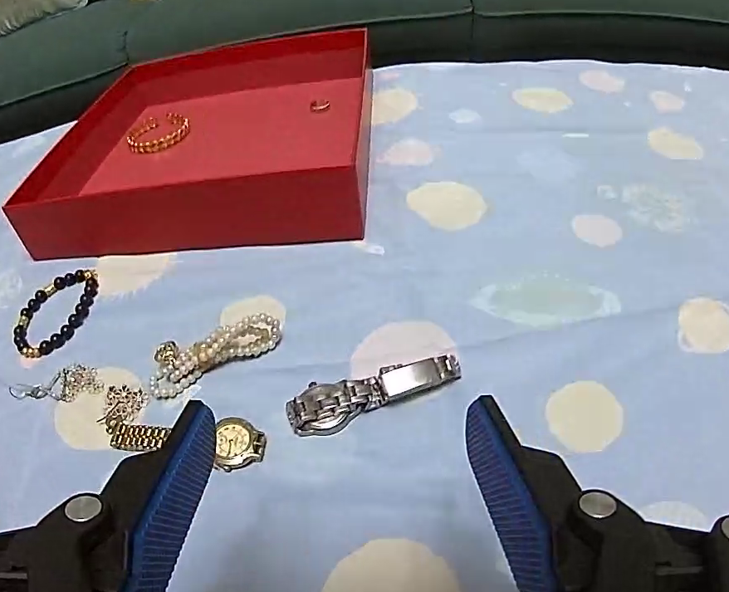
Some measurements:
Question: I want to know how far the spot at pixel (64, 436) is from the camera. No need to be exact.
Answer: 21 centimeters

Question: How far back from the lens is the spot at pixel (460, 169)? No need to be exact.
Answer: 32 centimeters

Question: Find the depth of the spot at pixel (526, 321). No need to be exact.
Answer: 23 centimeters

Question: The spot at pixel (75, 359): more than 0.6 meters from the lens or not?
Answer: No

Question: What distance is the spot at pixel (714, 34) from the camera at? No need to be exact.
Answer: 81 centimeters

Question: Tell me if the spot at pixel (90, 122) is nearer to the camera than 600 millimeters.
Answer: Yes

